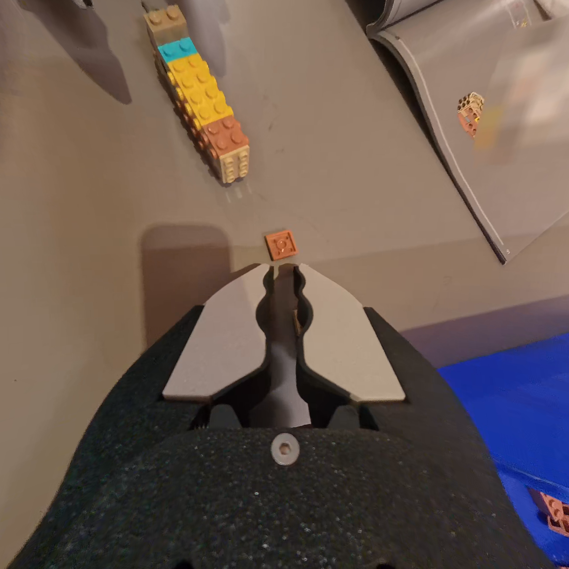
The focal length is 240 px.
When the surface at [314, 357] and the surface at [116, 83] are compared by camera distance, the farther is the surface at [116, 83].
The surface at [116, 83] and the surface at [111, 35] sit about 3 centimetres from each other.
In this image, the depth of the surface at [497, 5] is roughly 18 centimetres.
